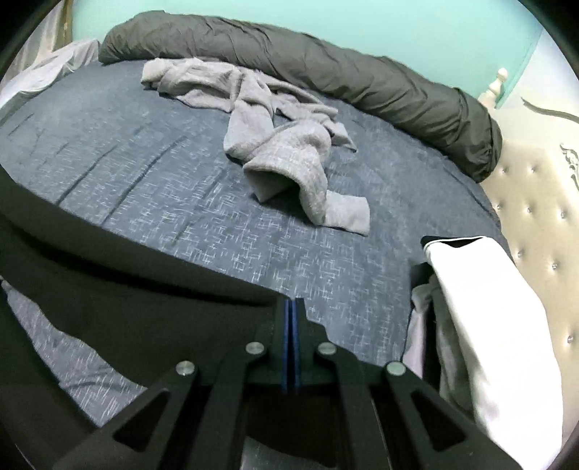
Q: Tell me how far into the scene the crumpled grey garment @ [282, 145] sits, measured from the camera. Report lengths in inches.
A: 9.7 inches
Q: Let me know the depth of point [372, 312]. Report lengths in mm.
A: 247 millimetres
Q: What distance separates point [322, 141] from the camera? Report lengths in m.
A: 0.286 metres
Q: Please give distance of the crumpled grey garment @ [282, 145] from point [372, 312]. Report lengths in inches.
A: 9.0 inches
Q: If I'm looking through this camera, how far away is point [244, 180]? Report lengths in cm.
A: 30.2 centimetres
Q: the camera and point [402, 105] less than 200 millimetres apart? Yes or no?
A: no
